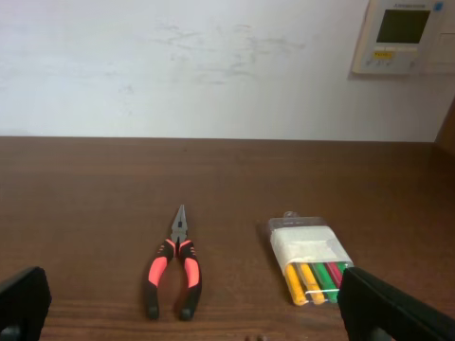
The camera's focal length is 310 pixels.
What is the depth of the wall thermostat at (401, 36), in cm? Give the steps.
Actual size ≈ 13.9 cm
Opposite edges: (360, 36), (435, 36)
Apparent size = 435 - 360 = 75 px
Distance from the camera = focal length · actual size / apparent size = 310 · 13.9 / 75 = 57.5 cm
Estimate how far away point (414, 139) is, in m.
0.660
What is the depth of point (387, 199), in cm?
45.9
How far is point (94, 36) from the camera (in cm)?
53.7
